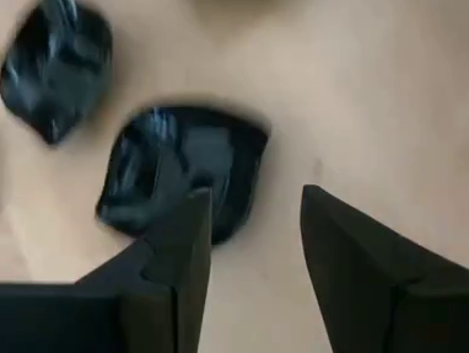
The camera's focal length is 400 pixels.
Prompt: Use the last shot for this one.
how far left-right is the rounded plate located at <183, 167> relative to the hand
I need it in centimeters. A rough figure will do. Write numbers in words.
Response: left: three centimetres

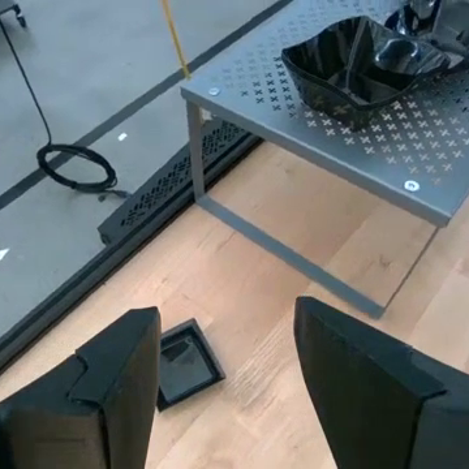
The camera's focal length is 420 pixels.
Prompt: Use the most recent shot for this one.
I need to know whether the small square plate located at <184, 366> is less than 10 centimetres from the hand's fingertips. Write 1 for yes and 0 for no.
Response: 0

